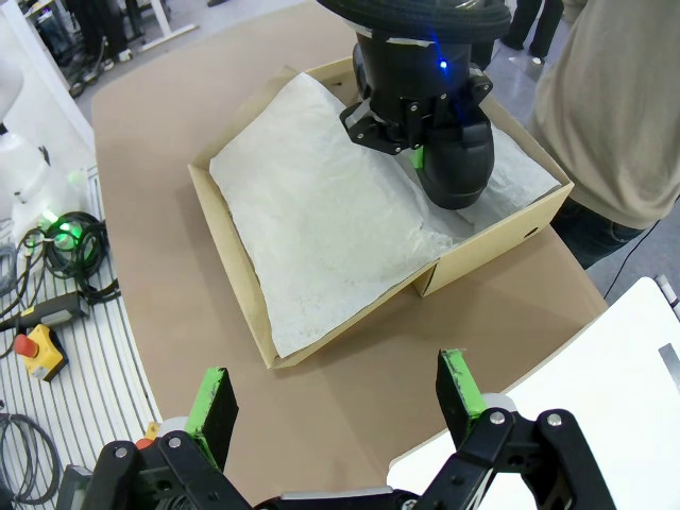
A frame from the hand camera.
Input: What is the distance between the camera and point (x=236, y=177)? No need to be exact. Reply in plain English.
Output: About 54 centimeters.
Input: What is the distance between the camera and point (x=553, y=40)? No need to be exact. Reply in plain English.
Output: About 221 centimeters.
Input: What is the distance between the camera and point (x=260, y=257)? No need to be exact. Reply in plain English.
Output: About 49 centimeters.
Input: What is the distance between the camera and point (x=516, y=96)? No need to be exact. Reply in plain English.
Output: About 194 centimeters.
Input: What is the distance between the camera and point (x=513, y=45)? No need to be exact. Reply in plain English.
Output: About 217 centimeters.
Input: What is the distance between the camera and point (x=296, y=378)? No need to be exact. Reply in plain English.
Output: About 44 centimeters.
